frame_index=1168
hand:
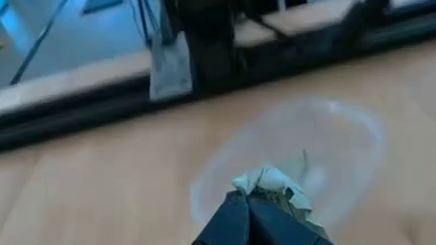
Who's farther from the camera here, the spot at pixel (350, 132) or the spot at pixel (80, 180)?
the spot at pixel (80, 180)
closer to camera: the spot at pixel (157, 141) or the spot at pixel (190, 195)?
the spot at pixel (190, 195)
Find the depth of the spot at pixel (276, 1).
55.5 cm
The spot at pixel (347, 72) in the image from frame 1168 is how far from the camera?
39.9 cm
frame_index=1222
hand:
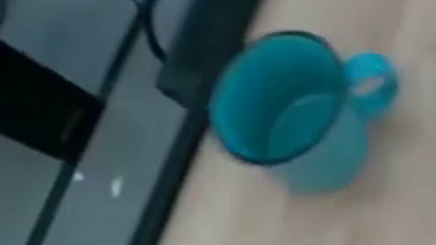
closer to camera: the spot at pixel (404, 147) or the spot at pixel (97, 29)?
the spot at pixel (404, 147)
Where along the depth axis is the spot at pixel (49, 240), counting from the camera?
174.8 cm
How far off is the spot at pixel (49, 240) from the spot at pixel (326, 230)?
145.3 cm
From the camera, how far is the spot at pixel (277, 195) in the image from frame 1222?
48.5 cm
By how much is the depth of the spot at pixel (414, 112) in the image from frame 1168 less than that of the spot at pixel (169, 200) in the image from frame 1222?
20.2 cm
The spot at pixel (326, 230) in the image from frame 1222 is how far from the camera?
44.8 cm
